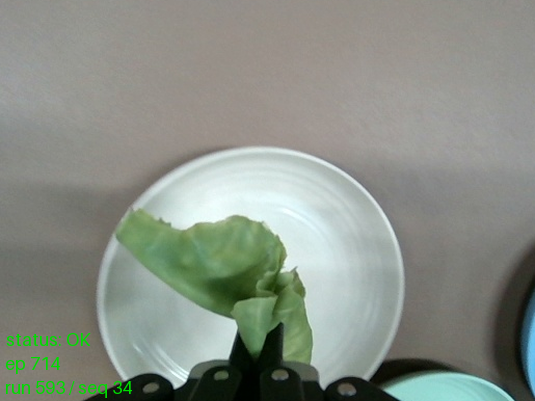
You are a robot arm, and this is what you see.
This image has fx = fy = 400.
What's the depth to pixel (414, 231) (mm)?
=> ~297mm
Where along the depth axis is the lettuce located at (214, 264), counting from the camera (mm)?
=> ~157mm
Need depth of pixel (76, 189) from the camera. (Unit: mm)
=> ~259mm
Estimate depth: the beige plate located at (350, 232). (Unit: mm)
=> ~276mm
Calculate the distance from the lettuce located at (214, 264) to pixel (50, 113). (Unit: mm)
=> ~164mm
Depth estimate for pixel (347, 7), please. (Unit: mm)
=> ~266mm
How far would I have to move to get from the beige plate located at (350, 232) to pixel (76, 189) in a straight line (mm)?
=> ~181mm
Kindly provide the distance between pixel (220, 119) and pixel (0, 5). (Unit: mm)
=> ~138mm
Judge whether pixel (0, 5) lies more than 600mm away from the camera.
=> No
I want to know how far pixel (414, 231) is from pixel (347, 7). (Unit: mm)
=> ~165mm
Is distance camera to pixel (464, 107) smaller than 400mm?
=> Yes
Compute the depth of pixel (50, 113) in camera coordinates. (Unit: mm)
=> ~250mm
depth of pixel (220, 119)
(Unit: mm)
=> ~265mm
